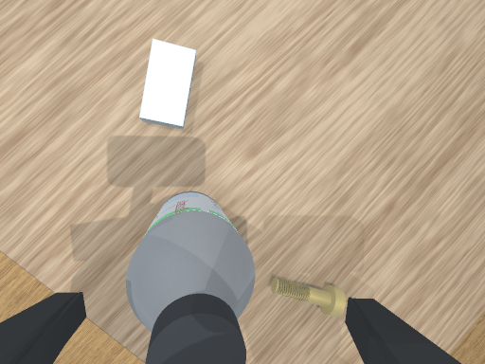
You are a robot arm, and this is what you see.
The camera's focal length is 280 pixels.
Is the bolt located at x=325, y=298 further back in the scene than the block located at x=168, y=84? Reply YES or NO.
YES.
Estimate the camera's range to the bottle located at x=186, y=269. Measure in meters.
0.110 meters.
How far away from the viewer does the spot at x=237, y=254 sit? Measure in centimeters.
13.3 centimeters.
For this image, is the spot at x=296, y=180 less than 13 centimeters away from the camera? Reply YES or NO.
NO.
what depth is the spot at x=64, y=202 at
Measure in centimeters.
25.4 centimeters.
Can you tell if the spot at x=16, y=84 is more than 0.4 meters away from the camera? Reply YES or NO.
NO.
